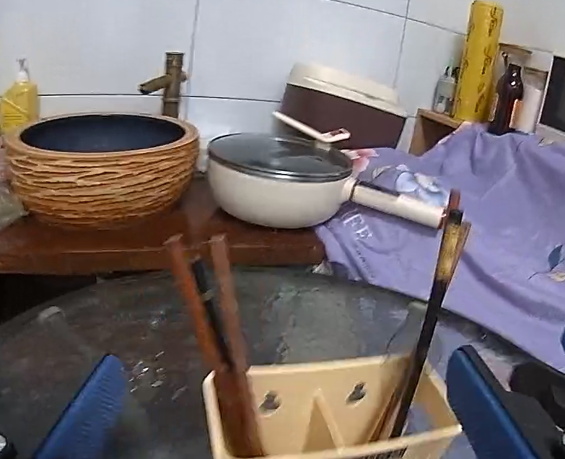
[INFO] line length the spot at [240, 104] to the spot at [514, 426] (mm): 1120
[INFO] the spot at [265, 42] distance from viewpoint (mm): 1072
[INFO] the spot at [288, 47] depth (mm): 1096
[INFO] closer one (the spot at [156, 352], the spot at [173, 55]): spot at [156, 352]
